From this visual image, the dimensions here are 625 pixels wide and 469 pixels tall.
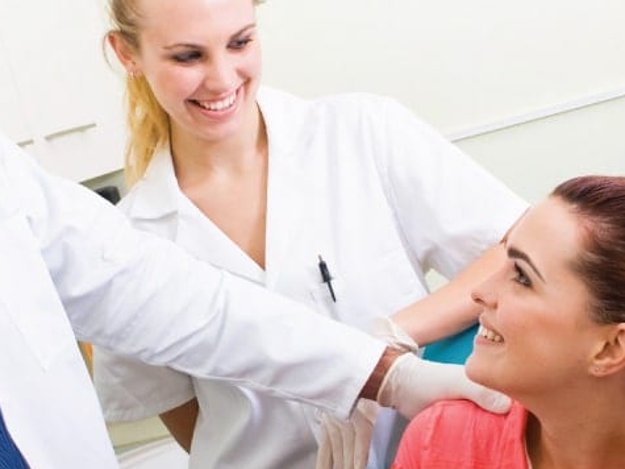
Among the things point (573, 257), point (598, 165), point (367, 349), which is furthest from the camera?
point (598, 165)

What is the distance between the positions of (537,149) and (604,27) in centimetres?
26

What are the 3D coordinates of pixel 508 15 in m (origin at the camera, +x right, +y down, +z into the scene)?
(0.37, -0.42, 2.37)

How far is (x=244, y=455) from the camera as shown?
5.41ft

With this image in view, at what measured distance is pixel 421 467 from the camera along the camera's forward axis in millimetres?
1387

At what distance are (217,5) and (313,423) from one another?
0.57 metres

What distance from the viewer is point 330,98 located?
1796 millimetres

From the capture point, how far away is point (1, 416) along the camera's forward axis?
1.25m

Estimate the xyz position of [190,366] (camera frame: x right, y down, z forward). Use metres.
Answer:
(-0.15, 0.16, 1.53)

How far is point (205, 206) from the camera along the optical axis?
5.78 feet

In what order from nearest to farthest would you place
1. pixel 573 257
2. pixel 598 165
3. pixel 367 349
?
pixel 573 257 → pixel 367 349 → pixel 598 165

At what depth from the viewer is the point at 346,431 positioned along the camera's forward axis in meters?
1.54

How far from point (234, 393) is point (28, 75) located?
3.12ft

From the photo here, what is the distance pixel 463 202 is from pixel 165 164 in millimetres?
430

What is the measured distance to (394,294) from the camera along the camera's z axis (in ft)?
5.68

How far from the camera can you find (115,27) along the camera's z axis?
1812mm

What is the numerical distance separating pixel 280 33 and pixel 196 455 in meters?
1.09

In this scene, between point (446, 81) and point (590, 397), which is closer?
point (590, 397)

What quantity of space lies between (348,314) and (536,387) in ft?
1.60

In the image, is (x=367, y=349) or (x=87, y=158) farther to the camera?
(x=87, y=158)

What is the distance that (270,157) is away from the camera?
1745mm

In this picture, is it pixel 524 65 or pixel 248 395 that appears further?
pixel 524 65

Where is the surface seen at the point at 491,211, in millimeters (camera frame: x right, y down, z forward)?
(242, -31, 1693)
